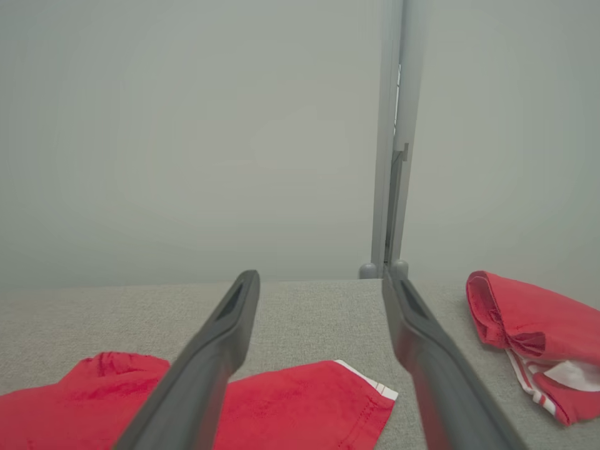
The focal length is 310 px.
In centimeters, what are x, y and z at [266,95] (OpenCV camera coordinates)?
(-5.9, -23.2, 57.8)

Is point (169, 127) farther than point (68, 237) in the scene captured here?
No

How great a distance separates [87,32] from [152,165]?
0.761 feet

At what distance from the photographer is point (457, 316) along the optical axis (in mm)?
316

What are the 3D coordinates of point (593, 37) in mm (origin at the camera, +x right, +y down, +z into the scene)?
(505, -326, 508)

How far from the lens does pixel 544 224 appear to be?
2.094 feet

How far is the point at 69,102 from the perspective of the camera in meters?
0.59

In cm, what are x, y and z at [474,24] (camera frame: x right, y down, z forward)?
(29.3, -33.8, 52.1)

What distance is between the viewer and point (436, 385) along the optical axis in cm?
6.3

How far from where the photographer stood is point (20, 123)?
60.3 centimetres

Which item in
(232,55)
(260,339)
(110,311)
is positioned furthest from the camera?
(232,55)

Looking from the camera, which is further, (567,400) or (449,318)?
(449,318)

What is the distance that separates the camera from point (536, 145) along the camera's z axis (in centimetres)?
58.1

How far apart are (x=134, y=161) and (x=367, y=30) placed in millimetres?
488

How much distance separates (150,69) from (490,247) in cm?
76.5

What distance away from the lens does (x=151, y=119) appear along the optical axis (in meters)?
0.60

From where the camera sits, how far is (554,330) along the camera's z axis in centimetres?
23.9

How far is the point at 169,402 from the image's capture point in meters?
0.06

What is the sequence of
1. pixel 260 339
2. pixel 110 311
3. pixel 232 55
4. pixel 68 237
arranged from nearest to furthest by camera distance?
pixel 260 339
pixel 110 311
pixel 232 55
pixel 68 237

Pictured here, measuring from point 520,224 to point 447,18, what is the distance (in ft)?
1.41

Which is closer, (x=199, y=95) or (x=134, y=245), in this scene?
(x=199, y=95)

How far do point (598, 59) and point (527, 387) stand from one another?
625 mm

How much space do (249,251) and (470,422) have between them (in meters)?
0.65
